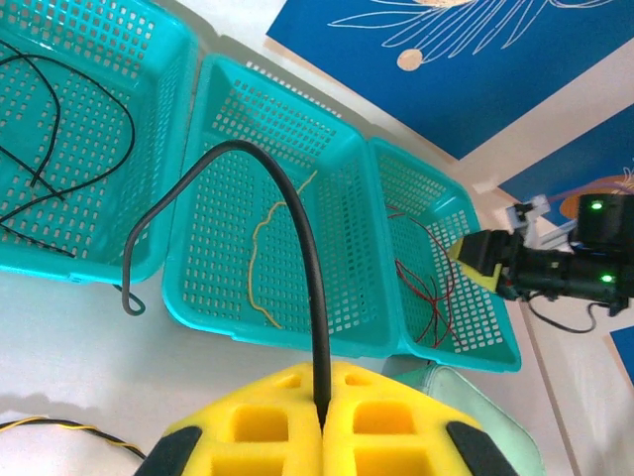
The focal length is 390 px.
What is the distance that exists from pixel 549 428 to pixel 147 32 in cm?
92.4

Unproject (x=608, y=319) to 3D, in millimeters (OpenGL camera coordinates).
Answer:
(610, -173, -808)

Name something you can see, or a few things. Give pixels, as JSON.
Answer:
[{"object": "tan-yellow cable", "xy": [251, 268]}, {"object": "black cable", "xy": [305, 237]}, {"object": "thin black-and-yellow wire", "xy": [73, 425]}]

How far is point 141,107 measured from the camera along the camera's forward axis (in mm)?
490

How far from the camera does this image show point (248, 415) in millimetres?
72

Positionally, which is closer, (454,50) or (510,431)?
(510,431)

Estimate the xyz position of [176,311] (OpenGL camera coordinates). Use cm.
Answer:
(-10.8, -5.7, -29.8)

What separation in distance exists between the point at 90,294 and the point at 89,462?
142 millimetres

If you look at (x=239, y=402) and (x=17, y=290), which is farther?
(x=17, y=290)

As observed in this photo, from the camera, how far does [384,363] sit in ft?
1.802

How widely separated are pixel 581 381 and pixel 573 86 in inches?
23.61

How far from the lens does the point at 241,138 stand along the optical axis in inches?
22.10

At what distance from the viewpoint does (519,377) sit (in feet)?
2.456

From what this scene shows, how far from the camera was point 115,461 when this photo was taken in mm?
317

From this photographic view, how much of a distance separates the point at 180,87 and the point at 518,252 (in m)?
0.453

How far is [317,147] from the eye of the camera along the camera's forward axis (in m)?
0.599

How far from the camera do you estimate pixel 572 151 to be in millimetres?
716

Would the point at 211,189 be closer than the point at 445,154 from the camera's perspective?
Yes
